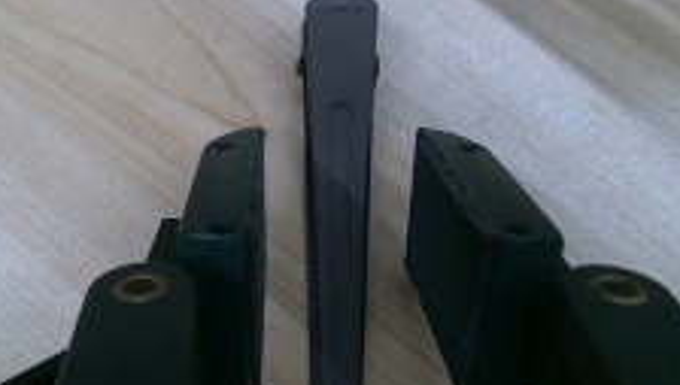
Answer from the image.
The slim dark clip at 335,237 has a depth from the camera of 11.1 cm.
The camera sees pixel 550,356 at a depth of 7.3 cm.
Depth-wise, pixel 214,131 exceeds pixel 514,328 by 4.1 cm.
